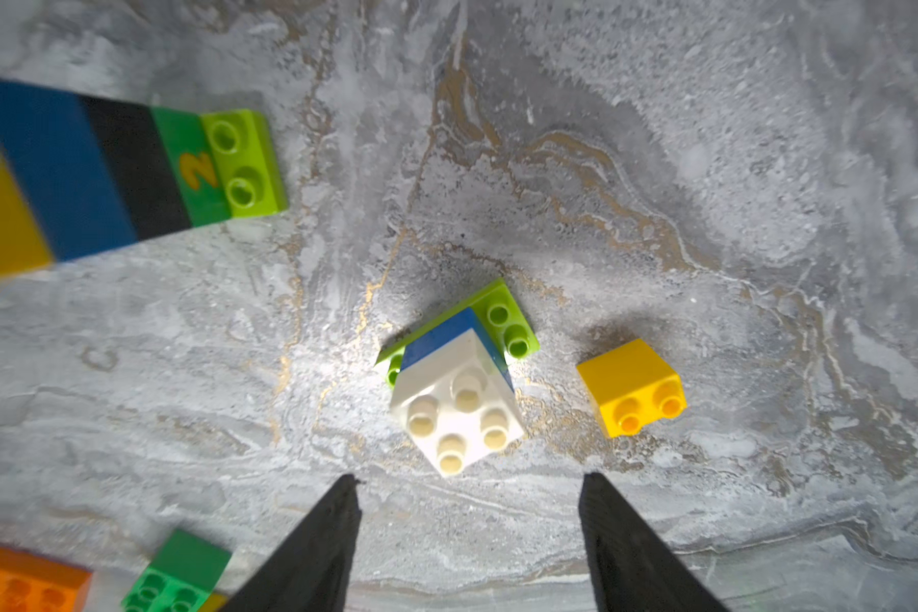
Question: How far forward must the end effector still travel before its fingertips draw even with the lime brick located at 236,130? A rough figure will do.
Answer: 6 centimeters more.

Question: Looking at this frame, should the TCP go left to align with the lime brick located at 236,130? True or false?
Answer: True

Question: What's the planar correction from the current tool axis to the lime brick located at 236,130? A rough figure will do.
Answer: It's 8 centimeters left and 8 centimeters up.

